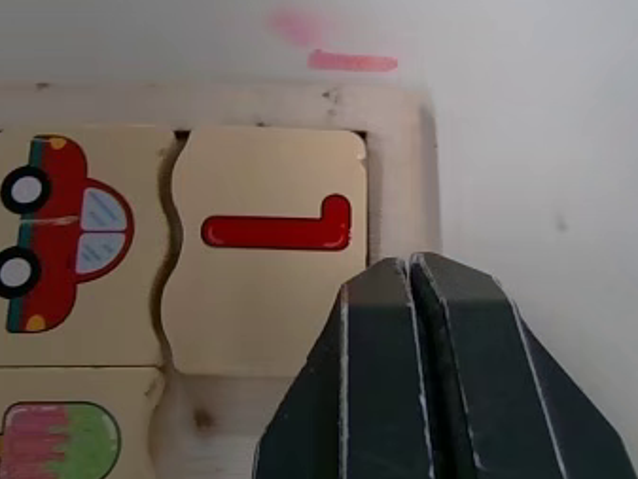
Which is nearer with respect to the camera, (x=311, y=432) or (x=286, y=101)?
(x=311, y=432)

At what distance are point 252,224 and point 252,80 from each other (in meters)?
0.027

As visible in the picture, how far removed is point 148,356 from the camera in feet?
0.332

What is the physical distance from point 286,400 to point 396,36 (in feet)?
0.231

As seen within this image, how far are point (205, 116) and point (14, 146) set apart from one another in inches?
1.12

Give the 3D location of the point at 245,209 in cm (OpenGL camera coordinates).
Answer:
(-1.1, 0.4, -10.8)

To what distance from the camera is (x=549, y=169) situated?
4.53 inches

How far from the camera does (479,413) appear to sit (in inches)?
2.61

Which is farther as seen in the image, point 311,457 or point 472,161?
point 472,161

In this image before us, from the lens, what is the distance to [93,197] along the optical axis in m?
0.108

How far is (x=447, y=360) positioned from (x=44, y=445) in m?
0.055

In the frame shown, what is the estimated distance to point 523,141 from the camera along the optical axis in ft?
0.382

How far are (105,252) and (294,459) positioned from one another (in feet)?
0.168

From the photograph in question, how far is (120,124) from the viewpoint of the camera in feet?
0.373

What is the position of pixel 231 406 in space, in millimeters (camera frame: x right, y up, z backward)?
(-12, -22, -100)

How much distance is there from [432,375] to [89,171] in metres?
0.060

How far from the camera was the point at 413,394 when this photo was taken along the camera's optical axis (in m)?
0.069

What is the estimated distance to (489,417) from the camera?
2.60 inches

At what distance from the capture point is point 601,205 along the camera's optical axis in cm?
11.3

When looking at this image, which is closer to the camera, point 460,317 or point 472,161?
point 460,317

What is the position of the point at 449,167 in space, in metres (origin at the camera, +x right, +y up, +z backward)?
(0.020, 0.011, -0.115)
